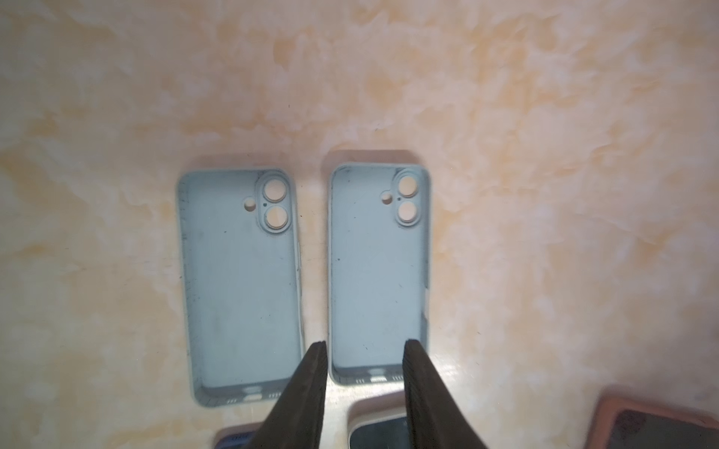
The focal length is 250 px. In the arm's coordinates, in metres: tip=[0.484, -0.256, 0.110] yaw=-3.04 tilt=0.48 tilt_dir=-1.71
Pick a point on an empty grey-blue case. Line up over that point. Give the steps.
Empty grey-blue case: pixel (375, 272)
Spot straight below the gripper: (345, 287)
Gap right in the image ≈ 0.022 m
Gap up in the image ≈ 0.010 m
Image right, in the arm's axes = (cos(yaw), sin(yaw)) = (cos(-3.04), sin(-3.04)) = (-0.995, -0.101)
Image up, in the arm's axes = (-sin(yaw), cos(yaw)) = (0.101, -0.995)
Move = gap right × image right + gap up × image up = 0.022 × (-0.995, -0.101) + 0.010 × (0.101, -0.995) = (-0.021, -0.012) m
New position = tip + move = (0.484, -0.256) + (-0.021, -0.012) = (0.463, -0.268) m
Distance to move = √((-0.021)² + (-0.012)²) = 0.024 m
Lined up to begin with (within 0.02 m)? 0.024 ≥ 0.02, so no
